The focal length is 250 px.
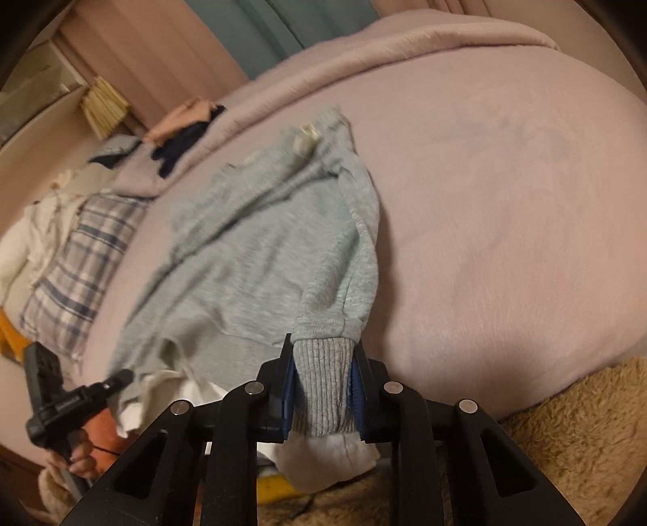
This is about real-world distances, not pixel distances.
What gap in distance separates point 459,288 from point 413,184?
0.103 meters

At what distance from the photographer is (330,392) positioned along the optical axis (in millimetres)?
95

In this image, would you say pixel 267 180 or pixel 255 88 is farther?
pixel 255 88

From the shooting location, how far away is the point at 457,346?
11.5 centimetres

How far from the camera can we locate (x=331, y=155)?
249 millimetres

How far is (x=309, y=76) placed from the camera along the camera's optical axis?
496 millimetres

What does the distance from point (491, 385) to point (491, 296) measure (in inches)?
1.94

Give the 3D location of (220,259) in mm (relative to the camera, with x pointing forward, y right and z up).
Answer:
(241, -105, 18)

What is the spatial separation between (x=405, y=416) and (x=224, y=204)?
30.8 cm

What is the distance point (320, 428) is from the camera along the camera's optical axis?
0.301 ft

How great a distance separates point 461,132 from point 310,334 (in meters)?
0.245

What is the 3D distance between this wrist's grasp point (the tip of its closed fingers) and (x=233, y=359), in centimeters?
7.8

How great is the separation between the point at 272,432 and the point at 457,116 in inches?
12.83

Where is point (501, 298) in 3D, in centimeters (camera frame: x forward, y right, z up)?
(11.4, 9.8, -1.2)

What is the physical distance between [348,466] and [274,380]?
0.055m

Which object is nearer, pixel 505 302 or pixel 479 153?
pixel 505 302

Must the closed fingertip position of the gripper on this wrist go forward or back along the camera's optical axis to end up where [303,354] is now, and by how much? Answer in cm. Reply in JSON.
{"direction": "back", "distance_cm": 2.9}

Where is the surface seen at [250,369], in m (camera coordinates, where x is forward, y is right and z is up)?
(0.156, -0.050, -0.062)

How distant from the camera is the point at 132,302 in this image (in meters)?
0.411

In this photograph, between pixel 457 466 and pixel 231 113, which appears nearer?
pixel 457 466

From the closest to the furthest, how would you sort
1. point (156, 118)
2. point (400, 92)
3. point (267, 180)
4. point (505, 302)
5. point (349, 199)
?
point (505, 302), point (349, 199), point (267, 180), point (400, 92), point (156, 118)

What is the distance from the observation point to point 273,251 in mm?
215

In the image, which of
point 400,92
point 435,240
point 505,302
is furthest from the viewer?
point 400,92

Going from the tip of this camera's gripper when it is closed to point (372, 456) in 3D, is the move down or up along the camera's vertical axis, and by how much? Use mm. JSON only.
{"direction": "down", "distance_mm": 43}

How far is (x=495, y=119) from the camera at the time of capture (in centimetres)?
18.6

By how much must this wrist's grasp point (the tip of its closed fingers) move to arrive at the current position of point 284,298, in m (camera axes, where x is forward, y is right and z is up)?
(0.051, -0.030, 0.021)

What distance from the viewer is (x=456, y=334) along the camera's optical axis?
0.389 ft
